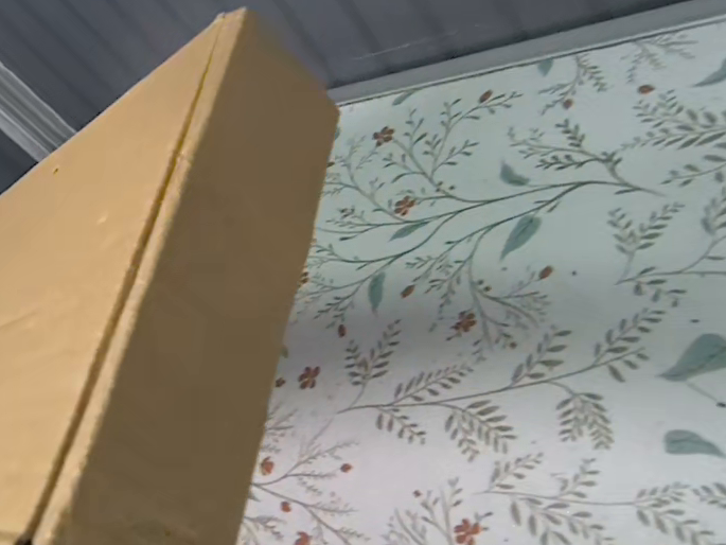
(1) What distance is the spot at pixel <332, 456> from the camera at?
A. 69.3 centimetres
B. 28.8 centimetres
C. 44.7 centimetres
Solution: C.
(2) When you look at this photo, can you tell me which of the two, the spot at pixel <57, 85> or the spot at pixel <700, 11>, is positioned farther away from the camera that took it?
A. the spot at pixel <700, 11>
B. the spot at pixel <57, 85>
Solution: B.
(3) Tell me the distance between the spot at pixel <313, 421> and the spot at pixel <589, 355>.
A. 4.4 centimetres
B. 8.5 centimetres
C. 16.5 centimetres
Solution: C.
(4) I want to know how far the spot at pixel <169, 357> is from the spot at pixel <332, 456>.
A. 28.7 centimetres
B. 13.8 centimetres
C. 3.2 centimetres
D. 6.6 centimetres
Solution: A.
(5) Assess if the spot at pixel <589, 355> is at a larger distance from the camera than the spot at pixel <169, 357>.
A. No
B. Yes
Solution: B.
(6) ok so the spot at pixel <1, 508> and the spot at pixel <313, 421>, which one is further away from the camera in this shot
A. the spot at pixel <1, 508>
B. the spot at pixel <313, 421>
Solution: B.
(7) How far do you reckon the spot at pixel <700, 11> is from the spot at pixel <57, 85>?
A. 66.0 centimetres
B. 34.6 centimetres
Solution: A.
